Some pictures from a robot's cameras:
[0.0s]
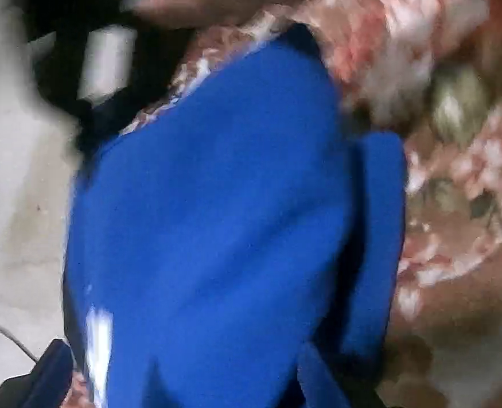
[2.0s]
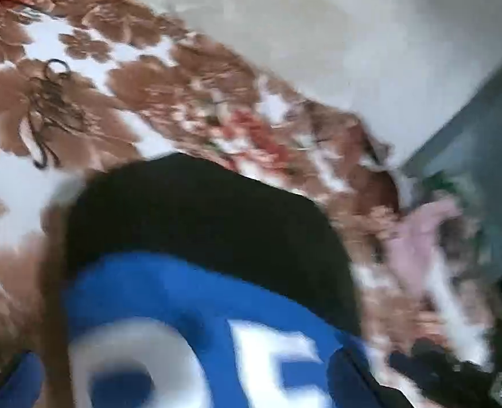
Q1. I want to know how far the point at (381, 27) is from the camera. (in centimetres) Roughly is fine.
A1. Depth: 79 cm.

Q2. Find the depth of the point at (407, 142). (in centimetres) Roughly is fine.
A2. Estimated at 115 cm.

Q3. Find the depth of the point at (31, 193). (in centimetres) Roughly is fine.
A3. Around 25 cm.

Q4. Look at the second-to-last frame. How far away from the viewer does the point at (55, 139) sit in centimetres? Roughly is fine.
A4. It's roughly 83 cm from the lens.

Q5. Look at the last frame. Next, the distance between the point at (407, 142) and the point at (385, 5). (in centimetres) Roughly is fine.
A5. The distance is about 53 cm.

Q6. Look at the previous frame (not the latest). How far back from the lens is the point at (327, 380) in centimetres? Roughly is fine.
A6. Its depth is about 9 cm.

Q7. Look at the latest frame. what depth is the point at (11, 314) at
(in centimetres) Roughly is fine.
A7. I'd estimate 17 cm.

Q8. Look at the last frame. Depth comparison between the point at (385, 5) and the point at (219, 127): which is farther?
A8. the point at (385, 5)

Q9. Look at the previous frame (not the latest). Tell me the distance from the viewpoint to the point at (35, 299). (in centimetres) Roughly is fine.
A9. 77 cm, roughly.

